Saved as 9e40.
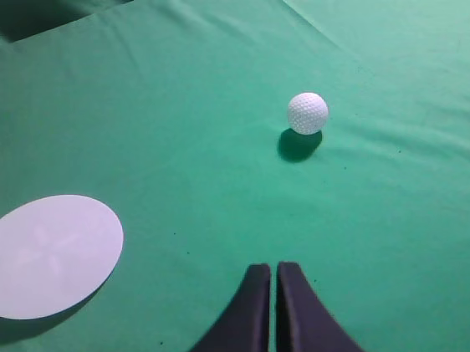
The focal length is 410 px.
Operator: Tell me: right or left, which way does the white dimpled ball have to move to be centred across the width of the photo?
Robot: left
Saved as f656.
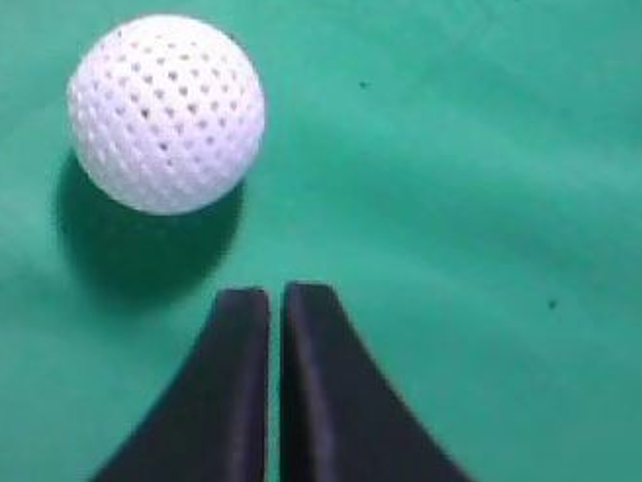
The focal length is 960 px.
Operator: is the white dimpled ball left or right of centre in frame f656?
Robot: left
